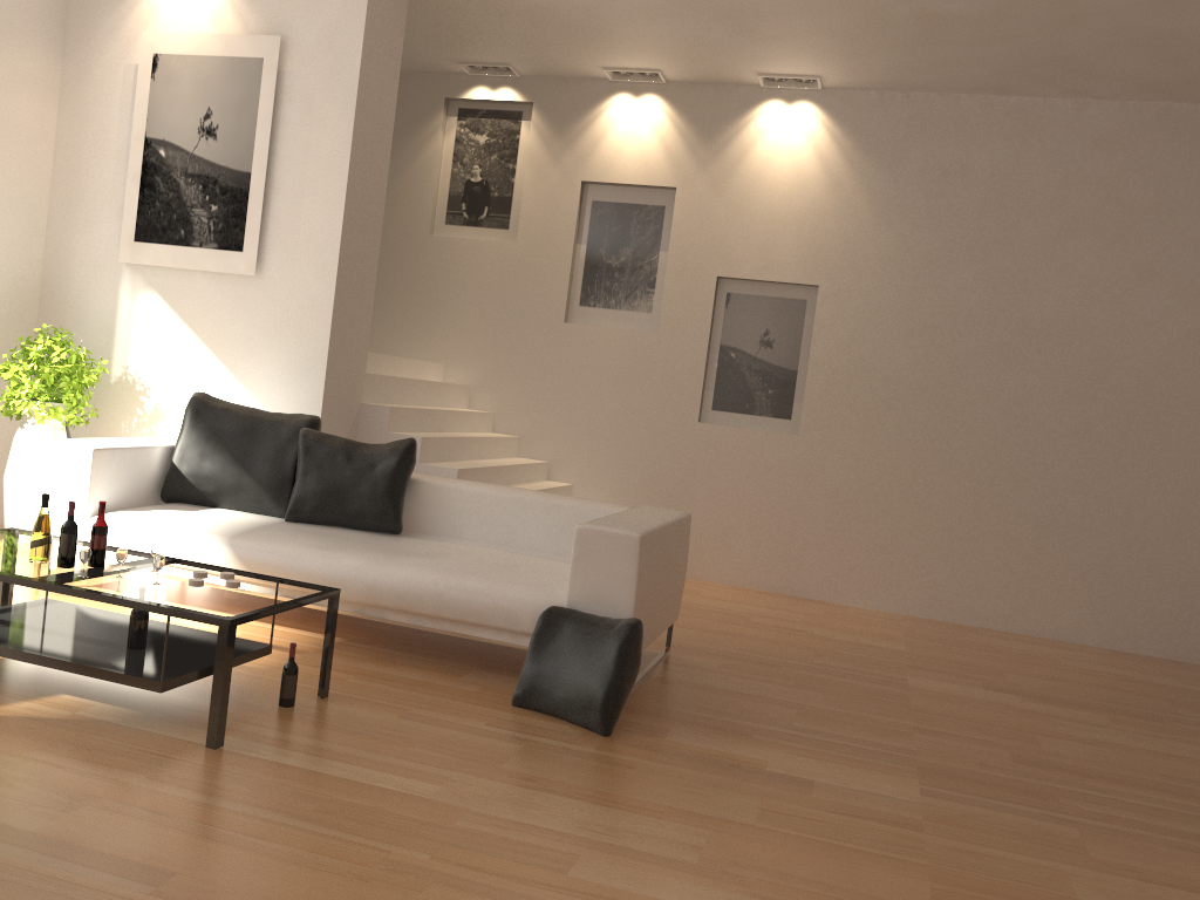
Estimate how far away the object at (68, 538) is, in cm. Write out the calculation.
Opposite edges: (72, 501), (66, 568)
True size ≈ 24.7 cm
Size in the image = √((72 − 66)² + (568 − 501)²) = 67 px
Focal length ≈ 1040 px
Depth = focal length × true size ÷ size in the image = 1040 × 24.7 ÷ 67 = 383.4 cm
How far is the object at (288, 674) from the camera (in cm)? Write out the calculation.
Opposite edges: (293, 642), (285, 707)
True size ≈ 24.6 cm
Size in the image = √((293 − 285)² + (707 − 642)²) = 65 px
Depth = focal length × true size ÷ size in the image = 1040 × 24.6 ÷ 65 = 393.6 cm
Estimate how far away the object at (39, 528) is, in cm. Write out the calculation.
Opposite edges: (45, 493), (38, 562)
True size ≈ 25.5 cm
Size in the image = √((45 − 38)² + (562 − 493)²) = 69 px
Depth = focal length × true size ÷ size in the image = 1040 × 25.5 ÷ 69 = 384.3 cm
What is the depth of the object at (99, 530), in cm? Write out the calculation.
Opposite edges: (101, 500), (96, 568)
True size ≈ 25.5 cm
Size in the image = √((101 − 96)² + (568 − 500)²) = 68 px
Depth = focal length × true size ÷ size in the image = 1040 × 25.5 ÷ 68 = 390.0 cm
